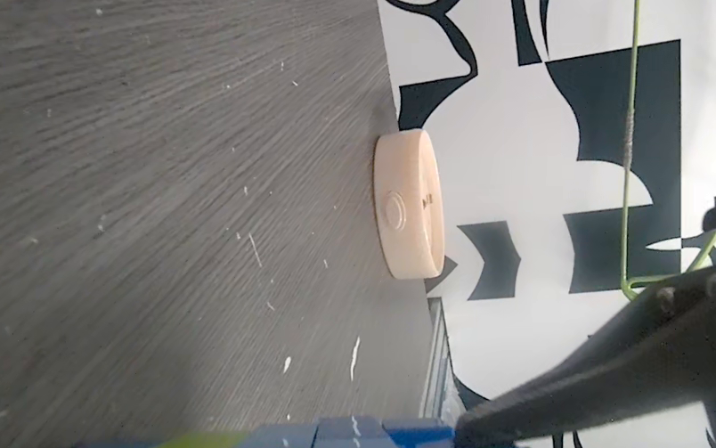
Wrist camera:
Distance, point (x=77, y=96) to point (x=444, y=77)? (in mm) 535
how far apart point (x=84, y=255) and point (x=579, y=46)
(in mm) 574
Which of these two is further from the camera: point (x=386, y=240), point (x=84, y=255)? point (x=386, y=240)
Work out how far point (x=444, y=77) is from the camera's viewpoint. (in mm) 659
